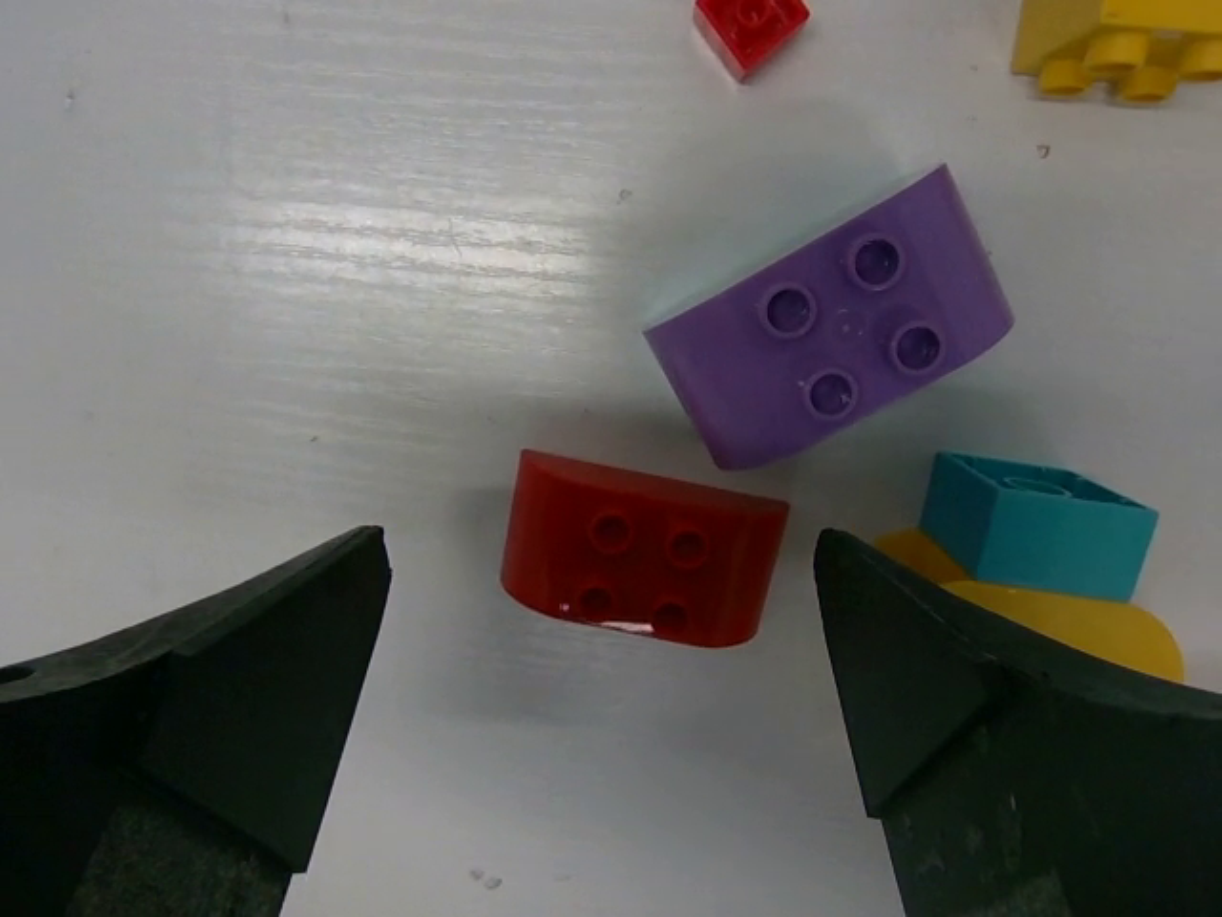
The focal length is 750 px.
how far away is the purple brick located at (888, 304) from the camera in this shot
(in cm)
approx. 12.7 cm

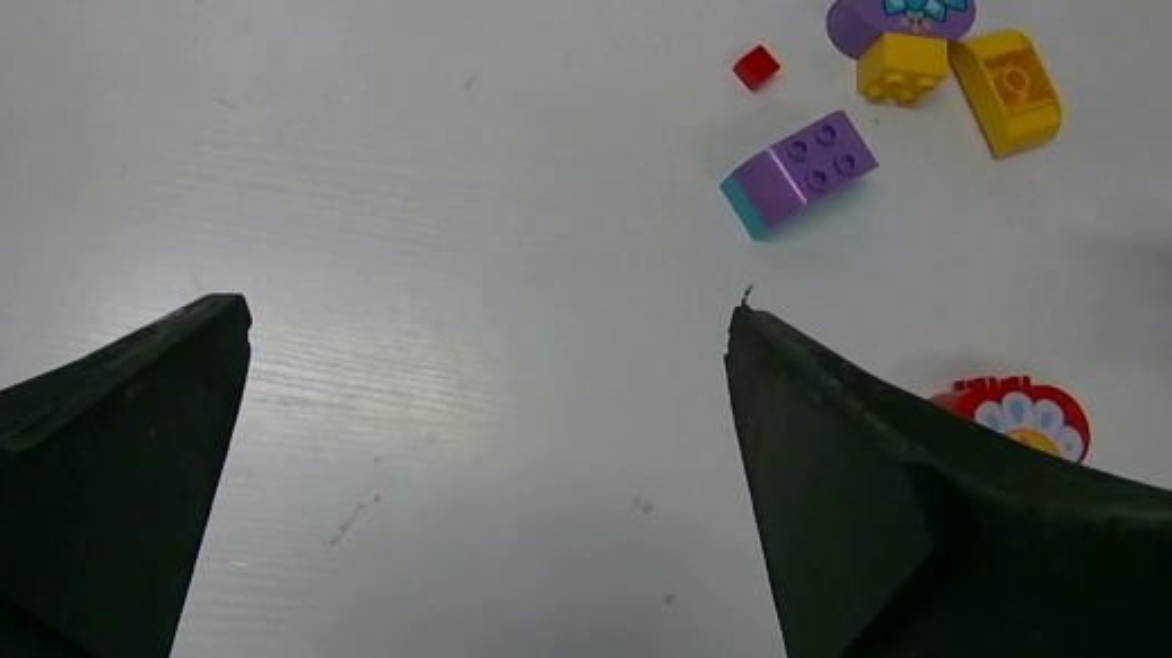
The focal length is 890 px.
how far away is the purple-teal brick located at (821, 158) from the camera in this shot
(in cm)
approx. 39.5 cm

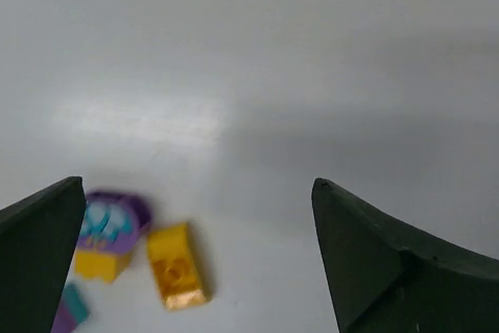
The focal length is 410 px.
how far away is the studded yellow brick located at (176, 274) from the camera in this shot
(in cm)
approx. 29.8 cm

